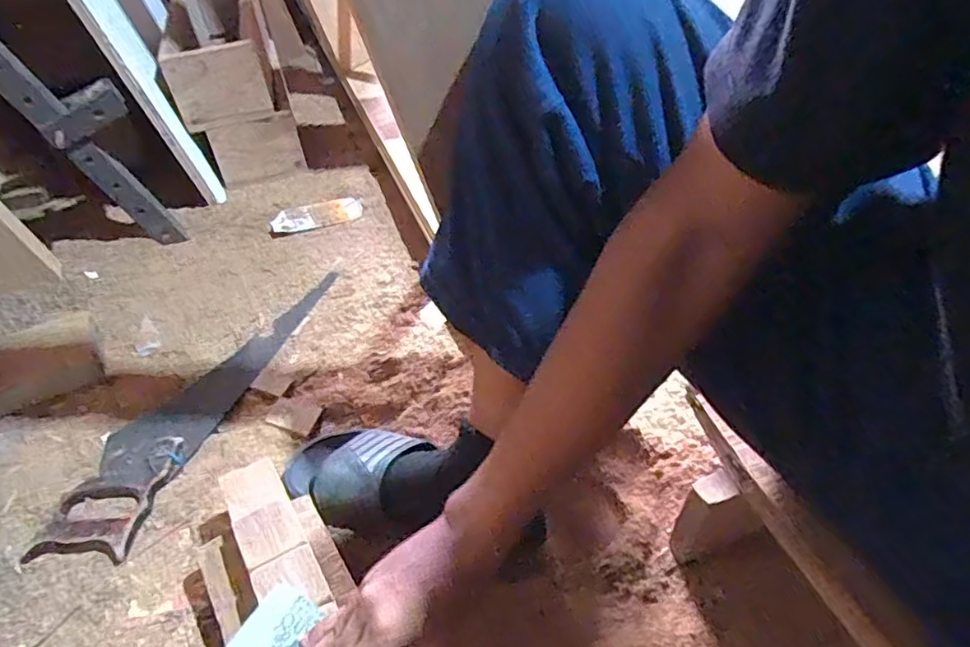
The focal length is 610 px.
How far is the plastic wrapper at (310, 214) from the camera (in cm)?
103.4
